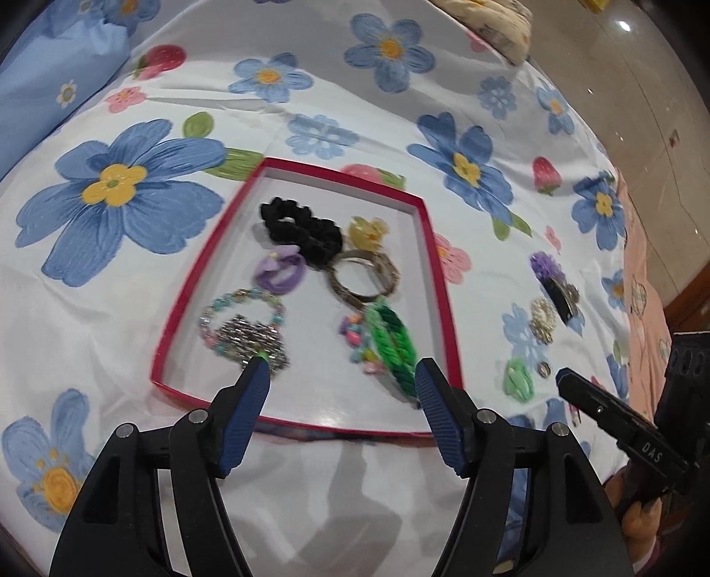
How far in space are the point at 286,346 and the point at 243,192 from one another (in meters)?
0.167

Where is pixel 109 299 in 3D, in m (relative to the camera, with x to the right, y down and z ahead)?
(-0.179, 0.006, 0.155)

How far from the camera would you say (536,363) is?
276 mm

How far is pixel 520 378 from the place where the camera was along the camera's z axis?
0.231 metres

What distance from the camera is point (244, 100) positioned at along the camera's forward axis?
33.9cm

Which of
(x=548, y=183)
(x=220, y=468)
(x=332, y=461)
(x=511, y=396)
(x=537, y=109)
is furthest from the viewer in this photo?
(x=548, y=183)

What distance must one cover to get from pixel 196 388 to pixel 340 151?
37.0 centimetres

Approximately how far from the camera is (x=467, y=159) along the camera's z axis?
0.495 m

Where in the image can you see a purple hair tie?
(281, 273)

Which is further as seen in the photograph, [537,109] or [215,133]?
[537,109]

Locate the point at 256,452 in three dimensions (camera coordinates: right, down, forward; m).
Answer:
(-0.044, 0.083, 0.120)

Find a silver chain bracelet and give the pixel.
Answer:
(253, 335)

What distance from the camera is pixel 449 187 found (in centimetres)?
42.0

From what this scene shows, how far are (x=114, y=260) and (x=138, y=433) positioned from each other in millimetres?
184

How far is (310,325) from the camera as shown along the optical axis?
0.215m

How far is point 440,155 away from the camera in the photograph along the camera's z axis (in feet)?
1.549

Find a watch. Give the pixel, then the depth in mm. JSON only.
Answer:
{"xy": [364, 278], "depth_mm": 259}

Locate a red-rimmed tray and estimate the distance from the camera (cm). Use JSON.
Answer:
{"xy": [436, 274], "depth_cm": 26.1}

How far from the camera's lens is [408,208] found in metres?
0.341

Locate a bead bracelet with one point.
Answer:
(242,302)

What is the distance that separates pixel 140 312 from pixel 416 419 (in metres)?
0.224

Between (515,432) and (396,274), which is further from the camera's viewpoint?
(396,274)

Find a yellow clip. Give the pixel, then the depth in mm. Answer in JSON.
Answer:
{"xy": [368, 230], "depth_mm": 267}
